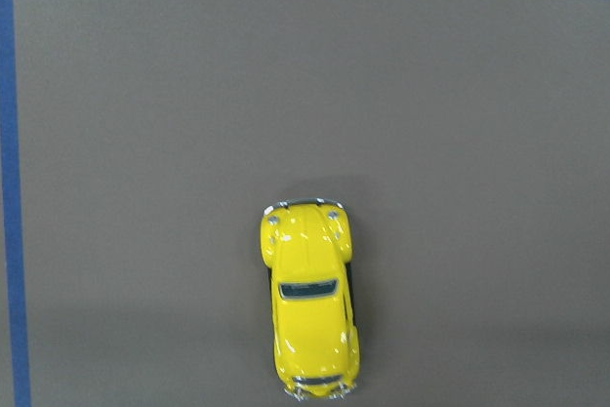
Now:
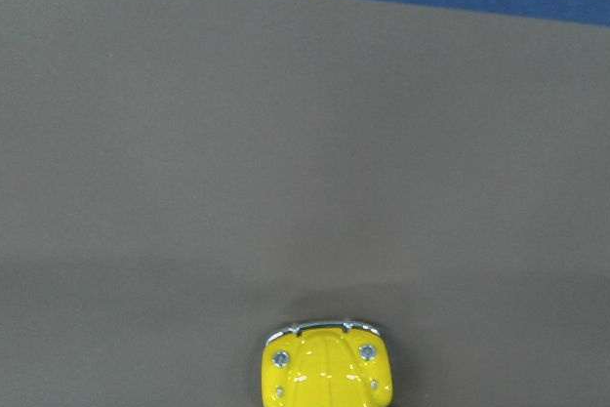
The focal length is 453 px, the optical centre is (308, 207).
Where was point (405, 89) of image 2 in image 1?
[359, 35]
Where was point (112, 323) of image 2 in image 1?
[159, 205]
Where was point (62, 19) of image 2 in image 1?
out of view
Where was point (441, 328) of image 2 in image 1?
[392, 212]
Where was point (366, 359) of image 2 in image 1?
[332, 219]
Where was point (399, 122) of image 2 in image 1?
[356, 59]
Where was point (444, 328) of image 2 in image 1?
[394, 212]
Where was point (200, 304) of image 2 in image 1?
[220, 191]
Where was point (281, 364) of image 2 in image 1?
[273, 222]
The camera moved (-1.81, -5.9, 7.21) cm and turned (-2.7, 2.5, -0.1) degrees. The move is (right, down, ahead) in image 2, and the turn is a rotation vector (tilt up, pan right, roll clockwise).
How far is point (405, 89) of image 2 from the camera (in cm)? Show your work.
Match in image 1: (359, 35)
Lens distortion: small
Without the rotation = (359, 35) rotated by (2.7, -2.5, 0.1) degrees = (340, 11)
Shift in y = 11 - 89 = -78 px
Pixels from centre = 11 - 207 = -196 px
Depth = (focal length · move down - pixels from centre · move ahead) / shift = (453 · (-5.9) - (-196) · 7.21) / (-78) = (-2672.7 - (-1413.16)) / (-78) = -1259.54 / (-78) = 16.1 cm
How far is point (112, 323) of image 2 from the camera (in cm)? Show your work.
Match in image 1: (159, 205)
Lens distortion: small
Without the rotation = (159, 205) rotated by (2.7, -2.5, 0.1) degrees = (137, 183)
Shift in y = 183 - 323 = -140 px
Pixels from centre = 183 - 207 = -24 px
Depth = (focal length · move down - pixels from centre · move ahead) / shift = (453 · (-5.9) - (-24) · 7.21) / (-140) = (-2672.7 - (-173.04)) / (-140) = -2499.66 / (-140) = 17.9 cm
